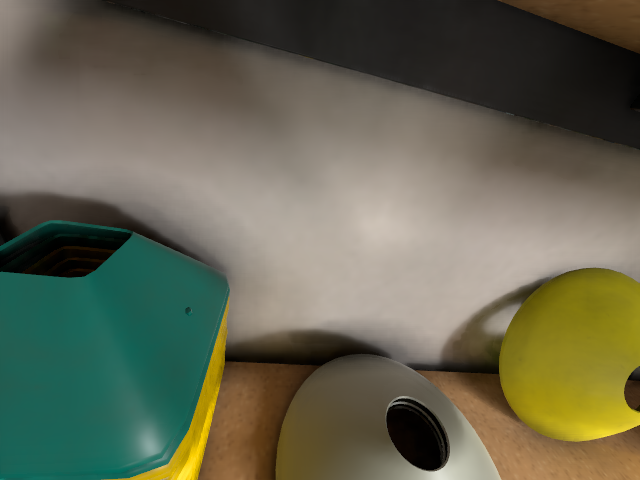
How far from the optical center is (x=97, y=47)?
139 millimetres

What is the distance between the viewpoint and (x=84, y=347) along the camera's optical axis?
0.348ft

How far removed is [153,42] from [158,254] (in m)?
0.12

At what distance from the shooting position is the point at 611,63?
155 mm

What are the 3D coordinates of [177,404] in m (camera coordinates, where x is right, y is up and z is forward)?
(-0.068, -0.079, 0.122)

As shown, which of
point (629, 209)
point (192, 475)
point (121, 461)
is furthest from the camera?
point (629, 209)

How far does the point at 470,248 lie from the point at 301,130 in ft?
0.60

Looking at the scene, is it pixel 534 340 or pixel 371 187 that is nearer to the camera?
pixel 371 187

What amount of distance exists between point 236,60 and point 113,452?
0.20 meters

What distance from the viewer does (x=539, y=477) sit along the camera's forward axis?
0.784 ft

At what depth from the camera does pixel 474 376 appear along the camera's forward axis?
32.1 centimetres

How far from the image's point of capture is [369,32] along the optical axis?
13.6 centimetres

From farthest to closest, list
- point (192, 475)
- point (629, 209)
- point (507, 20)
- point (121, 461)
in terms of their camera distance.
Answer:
point (629, 209) → point (192, 475) → point (507, 20) → point (121, 461)

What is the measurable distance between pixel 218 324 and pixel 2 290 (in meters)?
0.10

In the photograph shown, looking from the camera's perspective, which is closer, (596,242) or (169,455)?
(169,455)

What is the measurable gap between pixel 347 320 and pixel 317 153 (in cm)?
17.6

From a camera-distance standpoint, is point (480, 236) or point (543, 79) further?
point (480, 236)

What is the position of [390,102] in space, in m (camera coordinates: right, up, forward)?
(0.046, 0.090, 0.166)

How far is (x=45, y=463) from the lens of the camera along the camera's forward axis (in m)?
0.10

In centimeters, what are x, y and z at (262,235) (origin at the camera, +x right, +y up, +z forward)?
(-4.7, 0.4, 20.9)

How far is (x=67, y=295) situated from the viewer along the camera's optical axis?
4.22 inches

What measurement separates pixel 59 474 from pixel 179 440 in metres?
0.04

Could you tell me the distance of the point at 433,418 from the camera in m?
0.21
